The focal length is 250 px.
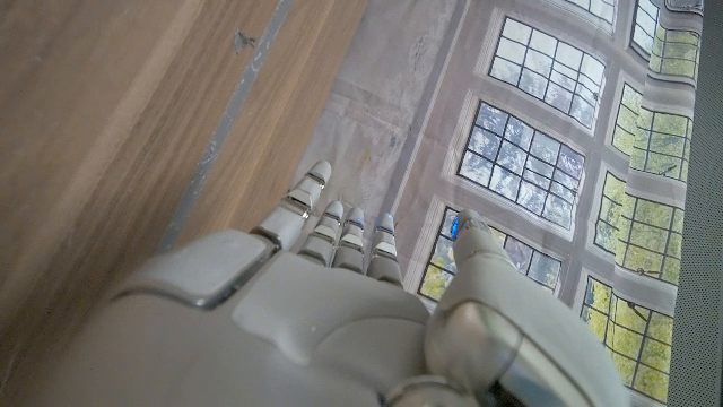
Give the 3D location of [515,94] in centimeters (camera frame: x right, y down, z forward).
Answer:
(32.6, -23.7, 54.7)

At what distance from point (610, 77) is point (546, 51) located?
178mm

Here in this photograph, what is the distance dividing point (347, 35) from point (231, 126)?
0.371 m

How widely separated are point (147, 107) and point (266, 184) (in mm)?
212

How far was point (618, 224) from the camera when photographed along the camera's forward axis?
1.841ft

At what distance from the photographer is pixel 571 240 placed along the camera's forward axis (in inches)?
20.61

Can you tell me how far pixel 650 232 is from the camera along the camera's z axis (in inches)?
22.92

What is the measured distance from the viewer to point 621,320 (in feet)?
1.849

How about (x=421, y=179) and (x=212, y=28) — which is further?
(x=421, y=179)

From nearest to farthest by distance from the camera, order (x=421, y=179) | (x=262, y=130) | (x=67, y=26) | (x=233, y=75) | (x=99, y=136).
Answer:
1. (x=67, y=26)
2. (x=99, y=136)
3. (x=233, y=75)
4. (x=262, y=130)
5. (x=421, y=179)

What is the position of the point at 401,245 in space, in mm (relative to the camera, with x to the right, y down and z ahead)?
(67, 58, 469)

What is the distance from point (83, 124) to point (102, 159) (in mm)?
19

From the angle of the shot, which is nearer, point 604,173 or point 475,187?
point 475,187

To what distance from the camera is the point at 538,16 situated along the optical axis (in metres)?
0.595

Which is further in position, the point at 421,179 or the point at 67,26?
the point at 421,179

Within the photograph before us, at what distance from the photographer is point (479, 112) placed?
529mm

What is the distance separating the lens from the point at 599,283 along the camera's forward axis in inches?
20.72

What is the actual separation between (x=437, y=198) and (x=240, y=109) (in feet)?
1.216

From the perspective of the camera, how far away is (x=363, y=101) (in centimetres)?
51.8

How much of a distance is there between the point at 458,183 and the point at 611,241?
0.375 meters

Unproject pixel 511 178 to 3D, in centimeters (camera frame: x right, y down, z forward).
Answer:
(29.9, -6.5, 51.6)

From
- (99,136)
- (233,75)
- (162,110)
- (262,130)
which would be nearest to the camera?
(99,136)

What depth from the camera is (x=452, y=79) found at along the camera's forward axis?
537mm
